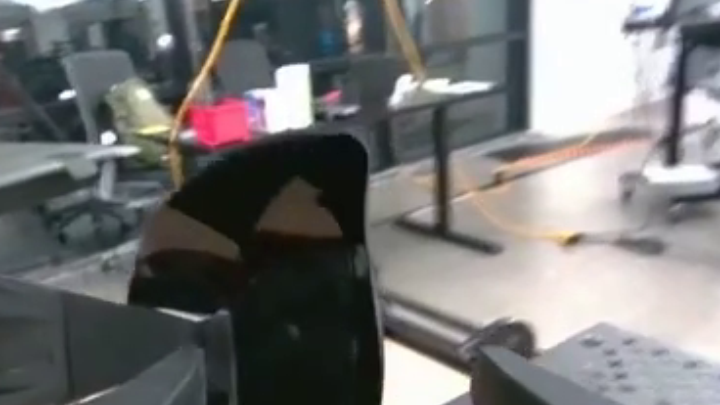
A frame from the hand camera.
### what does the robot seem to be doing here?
It seems to be holding or moving a glossy black object with its gripper in an office or lab space.

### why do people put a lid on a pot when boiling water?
The lid traps heat so the water boils faster.

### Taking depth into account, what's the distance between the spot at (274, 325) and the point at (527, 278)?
9.3 ft.

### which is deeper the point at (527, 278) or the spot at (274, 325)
The point at (527, 278).

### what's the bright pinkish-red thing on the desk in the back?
It looks like a small box or bin.

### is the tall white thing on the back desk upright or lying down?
It's upright.

